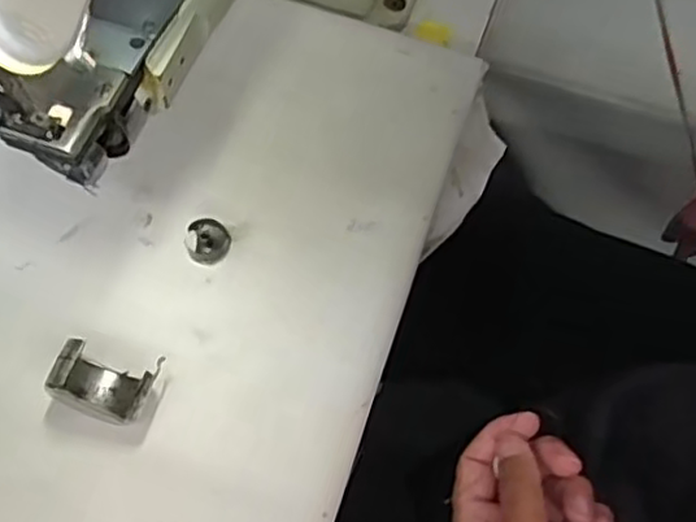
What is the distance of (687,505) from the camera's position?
1.603ft

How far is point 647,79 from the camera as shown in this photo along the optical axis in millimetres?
781

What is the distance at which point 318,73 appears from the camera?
48.8 cm

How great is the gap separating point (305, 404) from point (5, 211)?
20.6cm

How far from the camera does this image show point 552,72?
792 millimetres

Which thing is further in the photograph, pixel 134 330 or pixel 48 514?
pixel 134 330

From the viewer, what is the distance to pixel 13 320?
0.413 meters

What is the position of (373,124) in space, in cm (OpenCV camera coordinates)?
(1.5, -8.4, 47.4)

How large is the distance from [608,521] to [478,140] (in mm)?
255

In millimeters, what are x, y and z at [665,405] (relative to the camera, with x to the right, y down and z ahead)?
(207, 94, 513)

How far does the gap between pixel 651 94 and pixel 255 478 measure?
0.603 metres

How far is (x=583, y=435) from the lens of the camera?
1.688 feet

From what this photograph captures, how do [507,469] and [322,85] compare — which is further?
[322,85]

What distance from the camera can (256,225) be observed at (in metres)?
0.443

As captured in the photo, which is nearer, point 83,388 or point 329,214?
point 83,388

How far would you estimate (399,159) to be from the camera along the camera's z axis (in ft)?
1.525

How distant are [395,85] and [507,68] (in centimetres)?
34.6

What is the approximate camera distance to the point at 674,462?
1.642 feet

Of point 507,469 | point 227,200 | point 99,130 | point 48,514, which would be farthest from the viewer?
point 227,200

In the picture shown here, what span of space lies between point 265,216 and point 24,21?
0.259 metres

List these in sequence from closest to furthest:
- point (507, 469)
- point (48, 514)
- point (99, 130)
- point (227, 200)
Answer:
point (99, 130) < point (48, 514) < point (507, 469) < point (227, 200)

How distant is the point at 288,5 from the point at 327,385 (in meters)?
0.265

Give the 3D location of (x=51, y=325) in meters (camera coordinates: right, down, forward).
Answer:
(-0.160, 0.035, 0.412)
